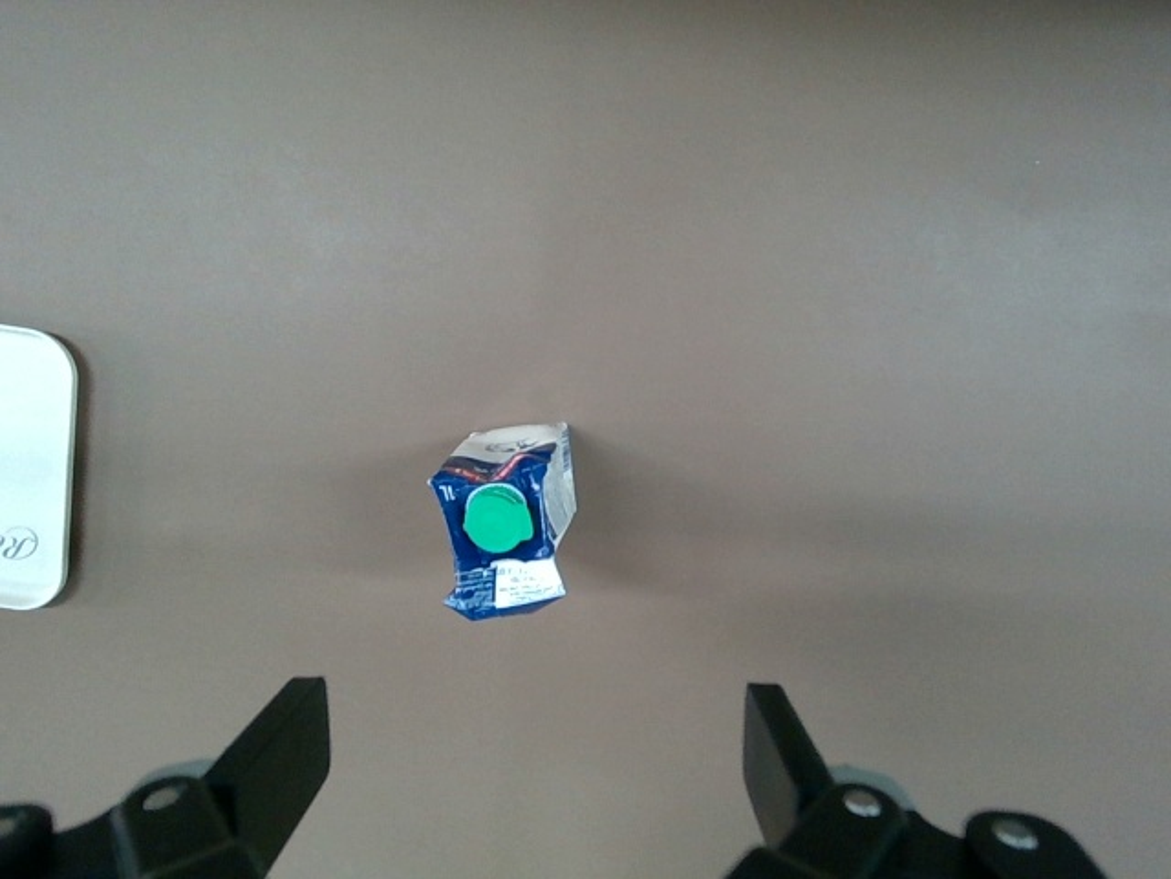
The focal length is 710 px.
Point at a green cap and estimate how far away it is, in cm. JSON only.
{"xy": [498, 522], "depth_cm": 34.7}
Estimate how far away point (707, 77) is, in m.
0.51
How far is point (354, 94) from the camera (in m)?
0.51
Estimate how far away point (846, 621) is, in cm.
56.4
